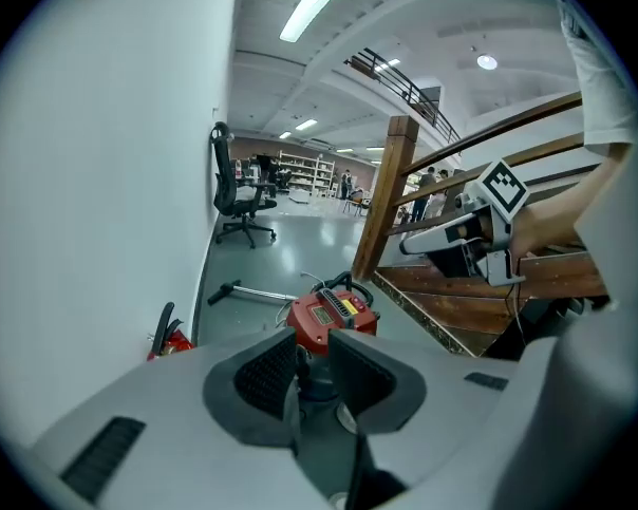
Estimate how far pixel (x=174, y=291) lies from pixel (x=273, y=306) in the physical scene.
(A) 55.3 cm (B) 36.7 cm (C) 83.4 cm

(A) 55.3 cm

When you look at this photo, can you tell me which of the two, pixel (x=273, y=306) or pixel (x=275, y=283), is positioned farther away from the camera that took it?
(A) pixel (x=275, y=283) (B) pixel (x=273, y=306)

(A) pixel (x=275, y=283)

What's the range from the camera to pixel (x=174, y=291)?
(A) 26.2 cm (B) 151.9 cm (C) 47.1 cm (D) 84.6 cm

(C) 47.1 cm

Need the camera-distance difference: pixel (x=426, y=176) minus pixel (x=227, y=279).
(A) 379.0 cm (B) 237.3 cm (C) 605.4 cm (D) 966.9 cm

(B) 237.3 cm

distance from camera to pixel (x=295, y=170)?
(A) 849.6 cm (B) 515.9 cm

(B) 515.9 cm

